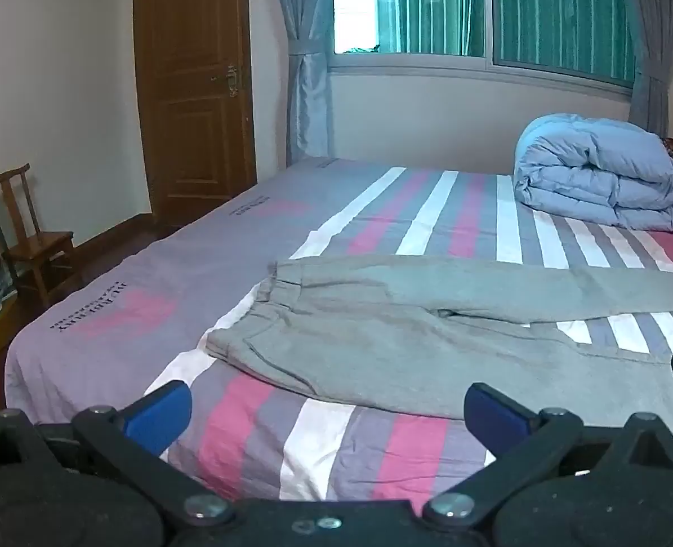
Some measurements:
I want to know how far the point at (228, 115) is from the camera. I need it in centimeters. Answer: The camera is 241.4 cm from the point at (228, 115).
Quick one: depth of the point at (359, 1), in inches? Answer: About 80.5 in.
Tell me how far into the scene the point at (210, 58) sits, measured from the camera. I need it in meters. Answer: I'd estimate 2.311 m.
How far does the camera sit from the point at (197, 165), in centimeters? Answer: Estimated at 262.4 cm.
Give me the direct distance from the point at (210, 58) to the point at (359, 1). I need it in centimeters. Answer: Straight line: 98.4 cm.
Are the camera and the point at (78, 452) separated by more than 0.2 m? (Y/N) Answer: N.
